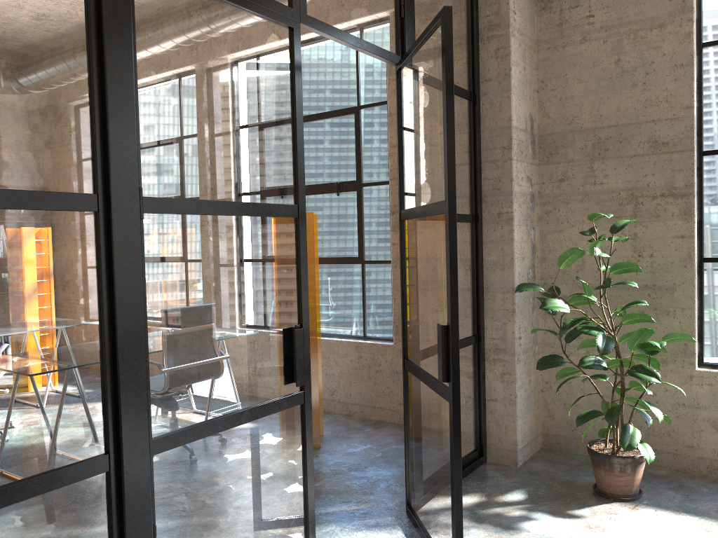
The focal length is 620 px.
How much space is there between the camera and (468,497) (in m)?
3.42

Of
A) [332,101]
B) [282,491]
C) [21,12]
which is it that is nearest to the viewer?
[21,12]

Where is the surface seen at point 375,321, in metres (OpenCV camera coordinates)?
(0.13, 0.42, 5.03)

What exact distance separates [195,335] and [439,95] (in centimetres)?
133

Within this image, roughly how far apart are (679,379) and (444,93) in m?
2.45

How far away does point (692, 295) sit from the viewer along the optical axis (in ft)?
12.0

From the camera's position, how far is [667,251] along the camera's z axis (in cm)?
371

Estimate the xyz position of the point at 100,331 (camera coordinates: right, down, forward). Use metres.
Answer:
(-0.75, 0.18, 1.80)

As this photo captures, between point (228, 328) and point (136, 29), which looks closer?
point (136, 29)

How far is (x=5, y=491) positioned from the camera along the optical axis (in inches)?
62.0

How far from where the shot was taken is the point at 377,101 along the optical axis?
492cm

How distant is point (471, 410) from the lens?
12.7ft

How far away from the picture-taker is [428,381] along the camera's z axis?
2.75 m

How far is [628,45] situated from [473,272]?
167 centimetres

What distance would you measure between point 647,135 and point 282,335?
2642mm

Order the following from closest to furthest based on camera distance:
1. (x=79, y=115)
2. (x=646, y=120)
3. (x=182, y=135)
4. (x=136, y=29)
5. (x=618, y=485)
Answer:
(x=79, y=115) < (x=136, y=29) < (x=182, y=135) < (x=618, y=485) < (x=646, y=120)

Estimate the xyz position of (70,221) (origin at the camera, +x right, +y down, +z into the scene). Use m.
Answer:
(-0.80, -0.13, 1.73)

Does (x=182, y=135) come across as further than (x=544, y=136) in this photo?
No

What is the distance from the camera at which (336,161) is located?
5.17 metres

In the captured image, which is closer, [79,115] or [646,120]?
[79,115]

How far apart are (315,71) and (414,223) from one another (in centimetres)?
282

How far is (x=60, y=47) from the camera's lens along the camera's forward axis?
5.58 ft

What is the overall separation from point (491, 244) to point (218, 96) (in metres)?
2.21
